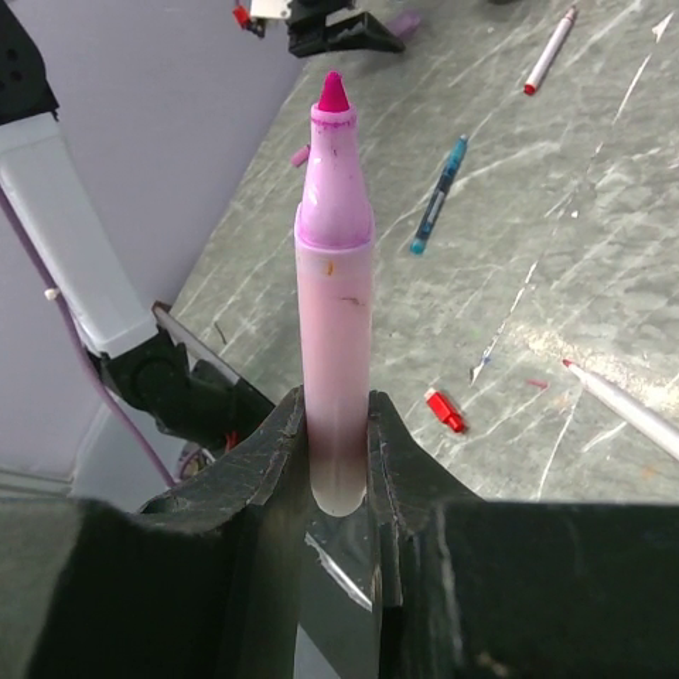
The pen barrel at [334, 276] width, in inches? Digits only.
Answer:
0.5
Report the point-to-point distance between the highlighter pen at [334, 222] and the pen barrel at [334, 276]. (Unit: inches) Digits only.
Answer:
0.4
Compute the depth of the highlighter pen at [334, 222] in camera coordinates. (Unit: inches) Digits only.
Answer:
3.6
